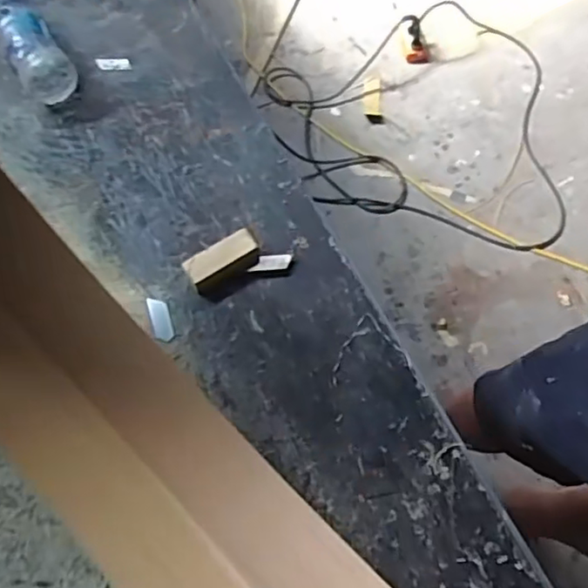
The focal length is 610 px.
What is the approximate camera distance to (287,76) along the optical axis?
1.692 meters

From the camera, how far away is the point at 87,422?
20.87 inches

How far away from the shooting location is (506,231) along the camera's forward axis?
153.5 centimetres

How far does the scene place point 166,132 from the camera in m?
0.719

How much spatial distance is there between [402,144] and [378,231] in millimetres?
287

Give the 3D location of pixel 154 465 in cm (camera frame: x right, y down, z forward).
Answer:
(-12.1, 14.9, 52.9)

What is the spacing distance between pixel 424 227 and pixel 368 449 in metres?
1.029

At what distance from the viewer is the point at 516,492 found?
1.176 metres

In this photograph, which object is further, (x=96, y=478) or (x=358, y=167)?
(x=358, y=167)

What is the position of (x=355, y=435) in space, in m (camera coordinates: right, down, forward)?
(0.058, 0.133, 0.582)

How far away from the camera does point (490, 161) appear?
5.304 ft

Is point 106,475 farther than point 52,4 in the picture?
No

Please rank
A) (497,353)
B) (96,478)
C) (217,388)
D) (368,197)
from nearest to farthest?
(96,478)
(217,388)
(497,353)
(368,197)

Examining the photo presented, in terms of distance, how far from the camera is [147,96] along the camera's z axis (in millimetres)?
743

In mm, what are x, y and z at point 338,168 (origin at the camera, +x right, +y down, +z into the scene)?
(114, -323, 1577)

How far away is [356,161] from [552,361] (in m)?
1.051

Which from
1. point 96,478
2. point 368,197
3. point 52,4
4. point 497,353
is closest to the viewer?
point 96,478

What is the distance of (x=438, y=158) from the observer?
1609 mm

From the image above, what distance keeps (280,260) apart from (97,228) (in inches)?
8.13

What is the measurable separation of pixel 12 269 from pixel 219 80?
1.177ft

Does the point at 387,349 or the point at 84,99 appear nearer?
the point at 387,349

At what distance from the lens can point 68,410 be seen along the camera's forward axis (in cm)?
52.8

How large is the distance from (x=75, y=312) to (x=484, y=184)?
1.283 meters
